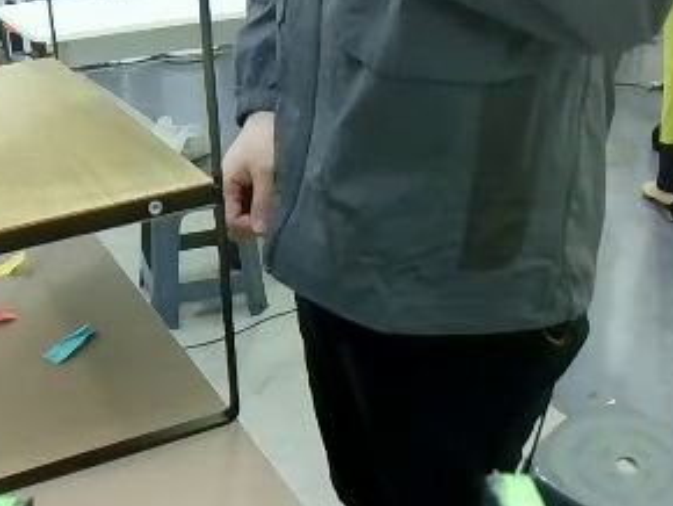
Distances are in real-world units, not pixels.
Prompt: how far is it pixel (333, 165) to pixel (664, 186)
Answer in a sentence.
Response: The distance separating pixel (333, 165) and pixel (664, 186) is roughly 2616 mm.

Prompt: how far is it pixel (24, 446) to pixel (544, 22)
Answer in a sentence.
Response: The distance separating pixel (24, 446) and pixel (544, 22) is roughly 408 mm.

Prompt: how far is it pixel (483, 219) to pixel (630, 133)
Answer in a sentence.
Response: The distance separating pixel (483, 219) and pixel (630, 133) is roughly 3371 mm.

